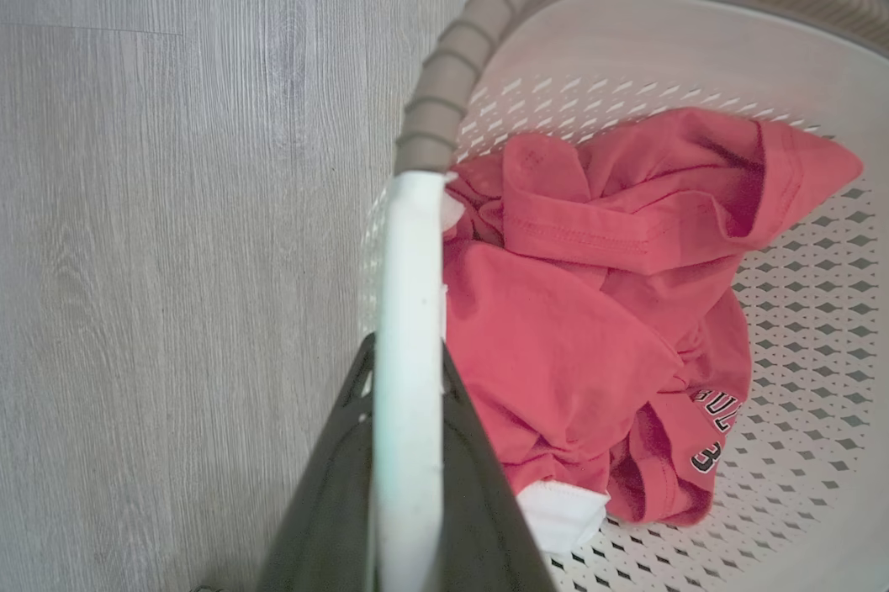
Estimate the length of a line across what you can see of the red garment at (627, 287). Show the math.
Actual size ≈ 17.1 cm
Edges: (578, 485), (671, 111)
Size in pixels = √((671 - 578)² + (485 - 111)²) = 385 px
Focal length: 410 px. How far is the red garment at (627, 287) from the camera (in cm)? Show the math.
Depth = focal length · actual size / size in pixels = 410 · 17.1 / 385 = 18.2 cm
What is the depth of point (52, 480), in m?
0.382
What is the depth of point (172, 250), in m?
0.403
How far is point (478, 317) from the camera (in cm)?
16.9
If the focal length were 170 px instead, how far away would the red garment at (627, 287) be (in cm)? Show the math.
Depth = focal length · actual size / size in pixels = 170 · 17.1 / 385 = 7.6 cm
